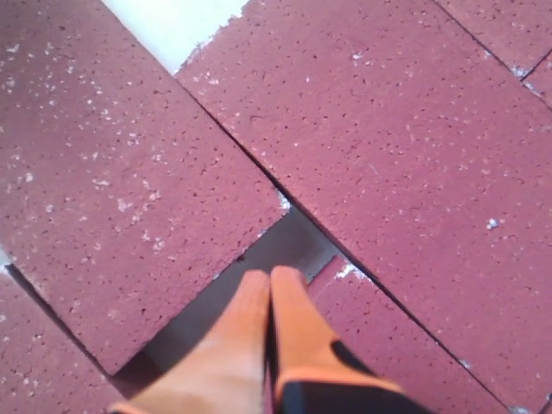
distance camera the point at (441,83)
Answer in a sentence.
The camera is 21.3cm from the point at (441,83).

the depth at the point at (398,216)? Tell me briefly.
Depth: 20.8cm.

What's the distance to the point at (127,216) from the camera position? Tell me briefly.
Depth: 21.1cm.

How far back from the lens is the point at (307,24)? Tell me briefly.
Estimated at 21.7cm.

